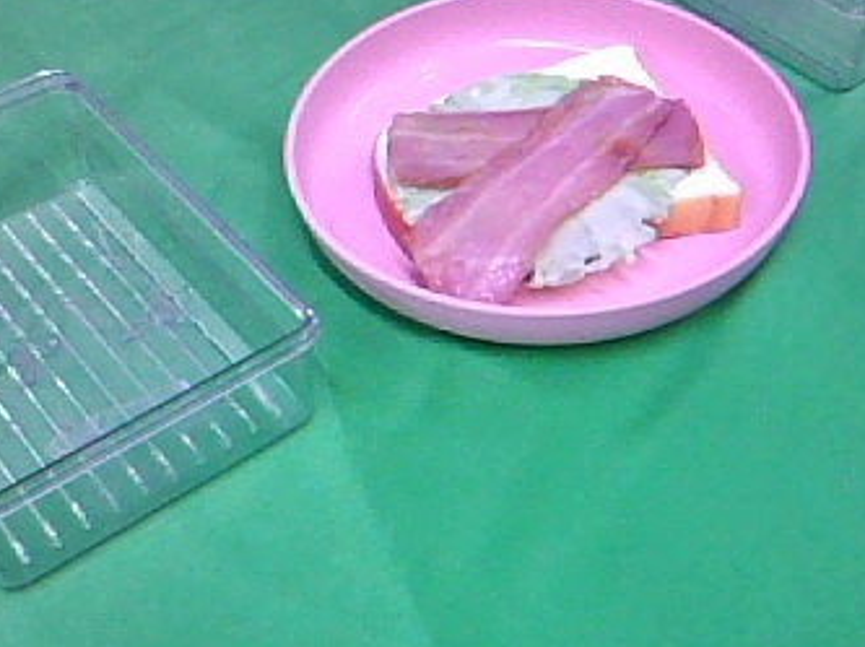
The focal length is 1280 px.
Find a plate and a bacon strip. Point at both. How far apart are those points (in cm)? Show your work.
Plate: at (432, 50), depth ≈ 57.8 cm
Bacon strip: at (476, 245), depth ≈ 48.5 cm
Difference in the image plane ≈ 10.1 cm
Depth difference = 57.8 − 48.5 = 9.3 cm
Distance = √(difference in the image plane² + depth difference²) = √(10.1² + 9.3²) = 13.7 cm
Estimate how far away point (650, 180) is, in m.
0.51
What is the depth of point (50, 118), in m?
0.53
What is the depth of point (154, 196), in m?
0.50
